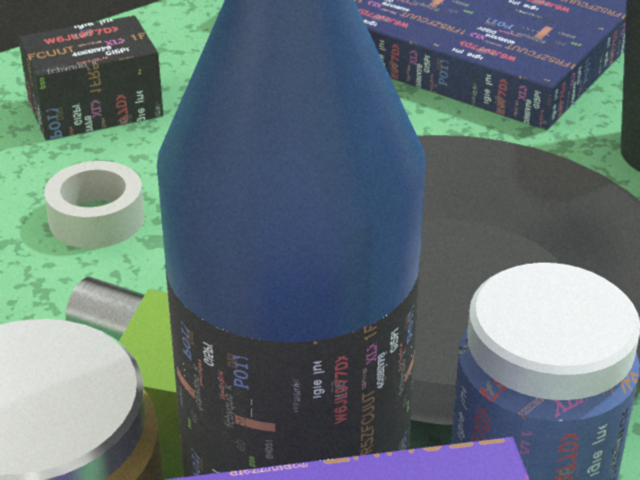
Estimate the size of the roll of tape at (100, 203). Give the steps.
True size ≈ 4.6 cm
Edge pixels: (47, 211), (142, 197)
Size in pixels = √((142 - 47)² + (211 - 197)²) = 96 px
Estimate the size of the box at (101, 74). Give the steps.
True size ≈ 7.5 cm
Edge pixels: (26, 89), (159, 64)
Size in pixels = √((159 - 26)² + (89 - 64)²) = 135 px
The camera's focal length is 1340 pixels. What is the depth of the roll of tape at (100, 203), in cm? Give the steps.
Depth = focal length · true size / size in pixels = 1340 · 4.6 / 96 = 64.2 cm
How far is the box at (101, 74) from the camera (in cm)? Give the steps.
Depth = focal length · true size / size in pixels = 1340 · 7.5 / 135 = 74.4 cm
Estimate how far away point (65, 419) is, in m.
0.419
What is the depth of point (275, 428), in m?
0.393
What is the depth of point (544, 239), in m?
0.646
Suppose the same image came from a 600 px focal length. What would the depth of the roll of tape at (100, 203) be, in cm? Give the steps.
Depth = focal length · true size / size in pixels = 600 · 4.6 / 96 = 28.8 cm
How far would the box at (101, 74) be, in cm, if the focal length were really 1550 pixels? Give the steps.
Depth = focal length · true size / size in pixels = 1550 · 7.5 / 135 = 86.1 cm
